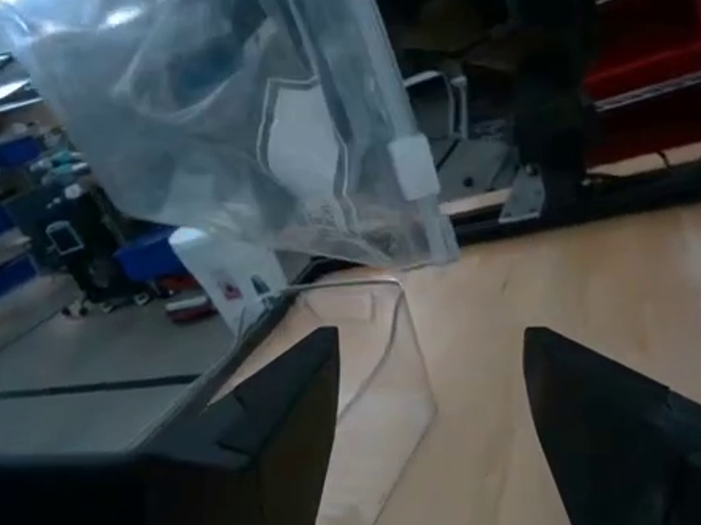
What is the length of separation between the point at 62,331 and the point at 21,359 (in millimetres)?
340

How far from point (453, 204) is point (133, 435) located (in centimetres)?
195.8

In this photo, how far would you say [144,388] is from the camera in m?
2.59

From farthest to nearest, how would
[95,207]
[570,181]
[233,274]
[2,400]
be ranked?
[95,207] → [2,400] → [233,274] → [570,181]

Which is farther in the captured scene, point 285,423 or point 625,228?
point 625,228

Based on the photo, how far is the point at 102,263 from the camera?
12.619ft

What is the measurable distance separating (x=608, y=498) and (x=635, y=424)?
15 mm

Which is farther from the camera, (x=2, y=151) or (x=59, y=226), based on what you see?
(x=2, y=151)

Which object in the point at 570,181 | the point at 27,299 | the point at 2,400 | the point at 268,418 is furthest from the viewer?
the point at 27,299

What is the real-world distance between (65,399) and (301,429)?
128.42 inches

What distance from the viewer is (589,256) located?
1.653 feet

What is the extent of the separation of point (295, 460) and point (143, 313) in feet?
12.71

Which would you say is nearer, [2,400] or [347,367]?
[347,367]

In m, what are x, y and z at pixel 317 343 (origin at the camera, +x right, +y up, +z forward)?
(-0.006, -0.015, 0.096)

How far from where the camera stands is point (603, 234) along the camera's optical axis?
1.749ft

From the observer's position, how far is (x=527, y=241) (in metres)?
0.59

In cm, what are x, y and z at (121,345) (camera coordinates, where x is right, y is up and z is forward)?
(-141.7, -51.6, 327.8)

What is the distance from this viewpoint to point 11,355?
13.496 ft

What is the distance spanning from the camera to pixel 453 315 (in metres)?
0.52

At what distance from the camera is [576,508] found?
0.269ft

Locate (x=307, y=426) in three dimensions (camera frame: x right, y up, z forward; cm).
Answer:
(-0.6, -2.5, 7.8)

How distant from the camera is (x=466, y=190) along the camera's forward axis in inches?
127.43

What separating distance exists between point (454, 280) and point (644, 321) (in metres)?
0.23
